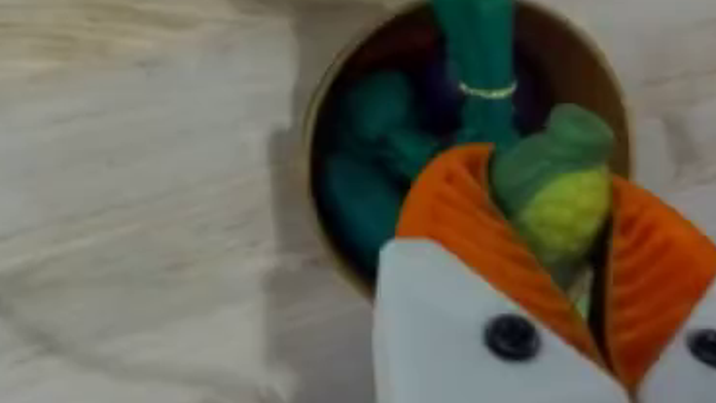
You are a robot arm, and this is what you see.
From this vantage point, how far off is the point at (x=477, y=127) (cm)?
It's 27.9 cm away.

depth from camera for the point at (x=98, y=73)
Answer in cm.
It's roughly 36.1 cm from the lens.

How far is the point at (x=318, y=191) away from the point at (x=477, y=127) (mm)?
Best guess: 75 mm.

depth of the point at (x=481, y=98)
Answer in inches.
Its depth is about 10.7 in.

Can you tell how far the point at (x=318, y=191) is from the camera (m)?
It's about 0.308 m away.

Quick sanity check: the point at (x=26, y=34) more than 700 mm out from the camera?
No.

